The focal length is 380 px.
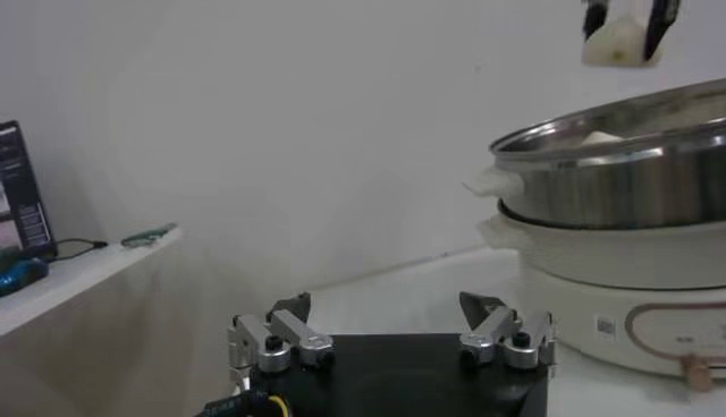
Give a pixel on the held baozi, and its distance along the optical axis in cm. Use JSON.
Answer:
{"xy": [618, 43], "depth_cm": 38.7}

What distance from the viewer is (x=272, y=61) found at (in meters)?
0.68

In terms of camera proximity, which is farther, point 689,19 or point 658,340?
point 689,19

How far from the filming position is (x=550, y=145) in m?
0.50

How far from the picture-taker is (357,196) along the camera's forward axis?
2.377 ft

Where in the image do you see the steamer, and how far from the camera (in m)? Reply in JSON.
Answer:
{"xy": [635, 171], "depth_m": 0.280}

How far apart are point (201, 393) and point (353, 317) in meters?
0.49

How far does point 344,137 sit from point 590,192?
47.1cm

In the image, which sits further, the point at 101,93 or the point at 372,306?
the point at 101,93

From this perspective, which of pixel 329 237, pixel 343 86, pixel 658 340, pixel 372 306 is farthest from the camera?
pixel 329 237

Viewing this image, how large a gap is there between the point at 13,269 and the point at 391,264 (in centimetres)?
57.3

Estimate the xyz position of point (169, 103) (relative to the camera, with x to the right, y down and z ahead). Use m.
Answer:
(-0.368, -0.211, 0.707)

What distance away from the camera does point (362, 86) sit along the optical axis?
680 mm

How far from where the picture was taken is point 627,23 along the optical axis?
0.38m

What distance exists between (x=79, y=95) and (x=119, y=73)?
95 millimetres

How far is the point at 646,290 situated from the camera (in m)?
0.31

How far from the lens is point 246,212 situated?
0.74 metres

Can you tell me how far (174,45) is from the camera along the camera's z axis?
0.68 metres

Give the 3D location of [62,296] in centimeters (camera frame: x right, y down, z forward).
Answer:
(-32.9, 8.9, 40.6)
